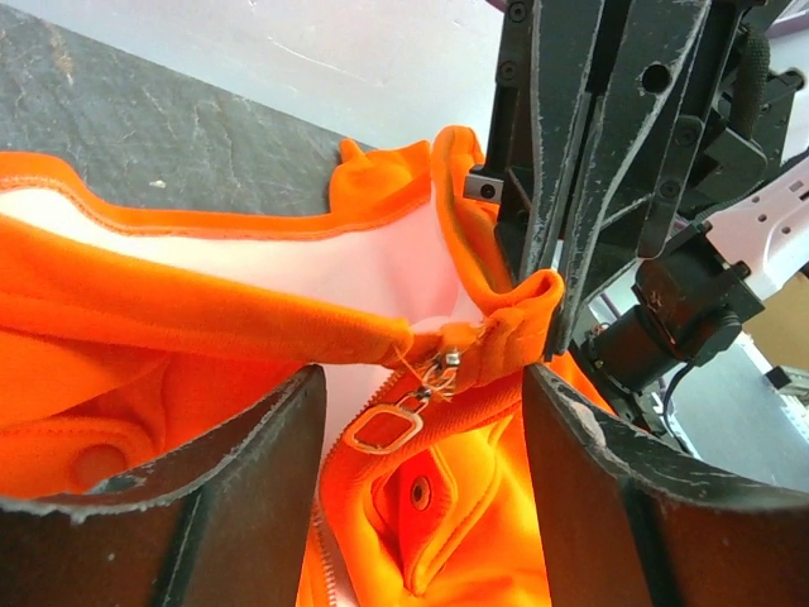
<question>How far would my fingertips travel in a straight line to get to the round snap seen at (103, 460)? In cm, please. Leave out the unit.</question>
<answer>13.1</answer>
